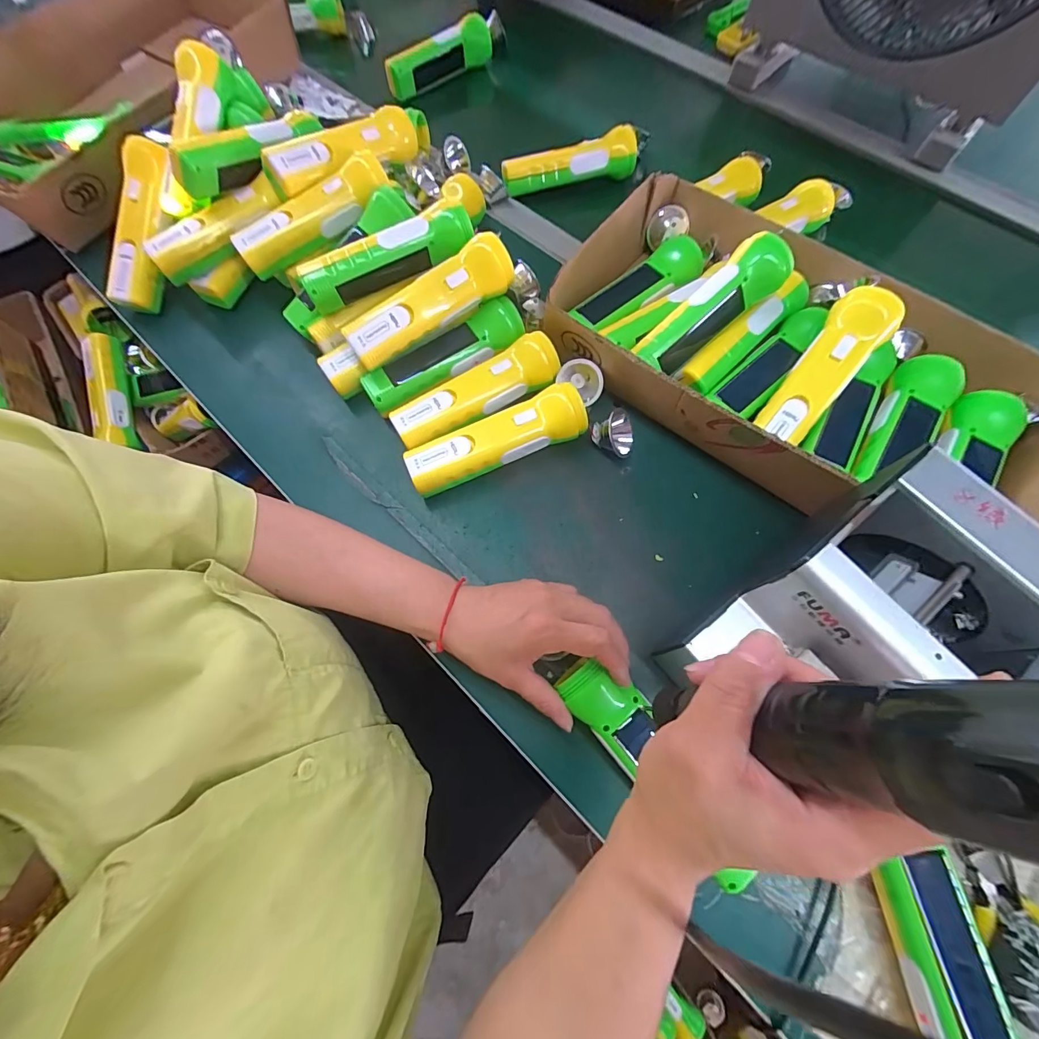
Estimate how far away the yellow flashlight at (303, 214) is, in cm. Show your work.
Opposite edges: (246, 265), (385, 171)
Real size ≈ 16.7 cm
Size in pixels = √((385 - 246)² + (265 - 171)²) = 168 px
Focal length ≈ 440 px
Distance from the camera = focal length × real size / size in pixels = 440 × 16.7 / 168 = 43.7 cm
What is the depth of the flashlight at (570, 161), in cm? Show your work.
Opposite edges: (504, 187), (641, 145)
Real size ≈ 17.8 cm
Size in pixels = √((641 - 504)² + (187 - 145)²) = 143 px
Distance from the camera = focal length × real size / size in pixels = 440 × 17.8 / 143 = 54.8 cm
